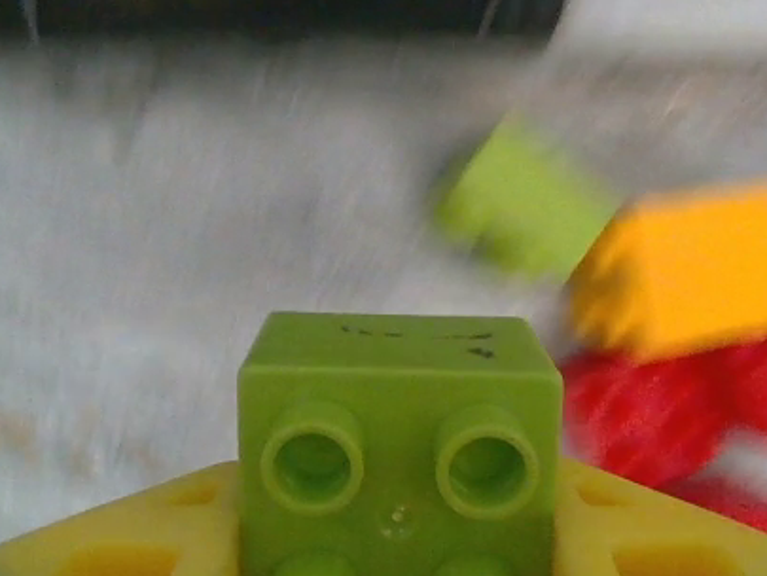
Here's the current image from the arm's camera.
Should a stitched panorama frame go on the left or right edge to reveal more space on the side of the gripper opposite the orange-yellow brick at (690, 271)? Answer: Left.
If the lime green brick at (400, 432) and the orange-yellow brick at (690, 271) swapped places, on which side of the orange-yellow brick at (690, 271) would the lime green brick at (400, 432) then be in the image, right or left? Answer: Right.
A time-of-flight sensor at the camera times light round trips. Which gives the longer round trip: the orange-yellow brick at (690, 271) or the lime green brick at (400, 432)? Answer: The orange-yellow brick.
